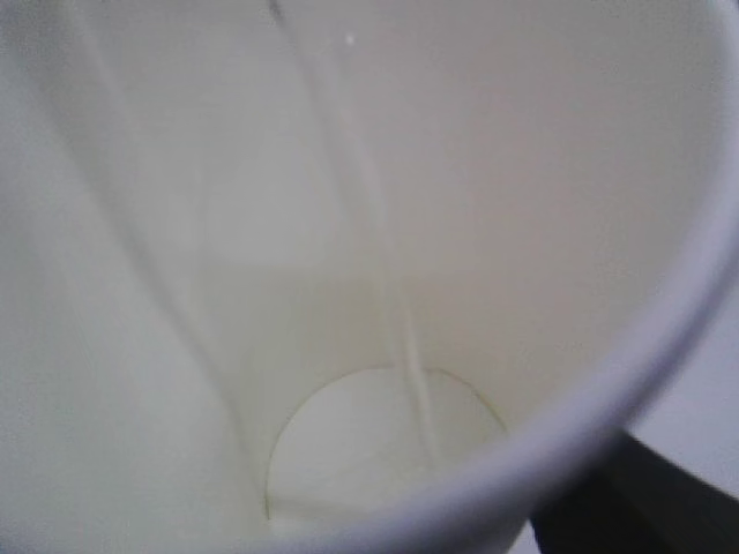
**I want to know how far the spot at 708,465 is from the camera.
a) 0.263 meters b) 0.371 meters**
a

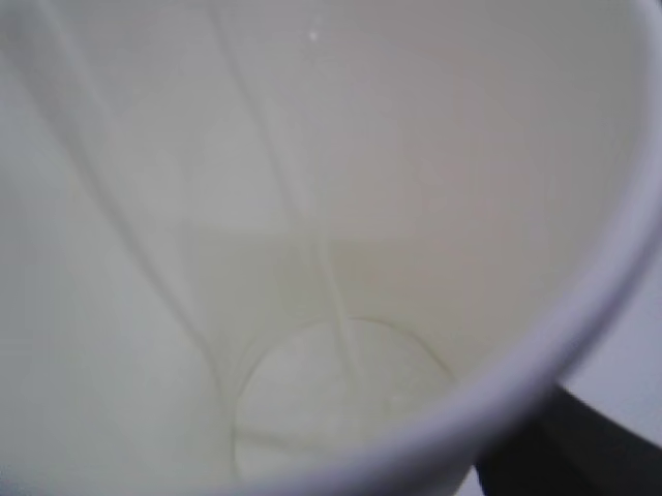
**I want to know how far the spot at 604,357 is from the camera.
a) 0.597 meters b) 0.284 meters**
b

